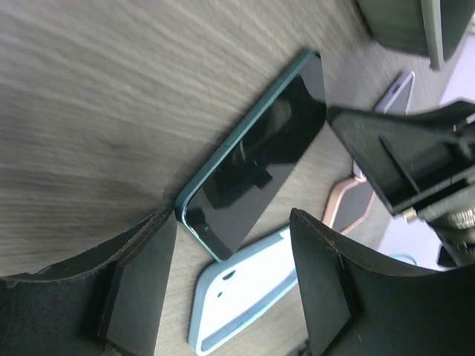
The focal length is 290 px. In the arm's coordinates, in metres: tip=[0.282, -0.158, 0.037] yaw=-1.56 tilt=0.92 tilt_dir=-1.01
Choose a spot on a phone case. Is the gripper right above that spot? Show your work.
Phone case: pixel (238, 288)
Spot straight below the gripper: (204, 202)
Gap right in the picture ~ 0.039 m
Gap up in the picture ~ -0.102 m
Picture right, in the arm's axes = (cos(yaw), sin(yaw)) = (cos(-1.56), sin(-1.56)) = (0.011, -1.000)
Picture up, in the arm's axes = (-sin(yaw), cos(yaw)) = (1.000, 0.011)
Move = gap right * picture right + gap up * picture up = 0.039 * (0.011, -1.000) + (-0.102) * (1.000, 0.011) = (-0.102, -0.040) m
New position = tip + move = (0.282, -0.158) + (-0.102, -0.040) = (0.180, -0.198) m
Distance to move = sqrt((-0.102)**2 + (-0.040)**2) = 0.110 m
Lined up (within 0.02 m)? 0.110 >= 0.02, so no
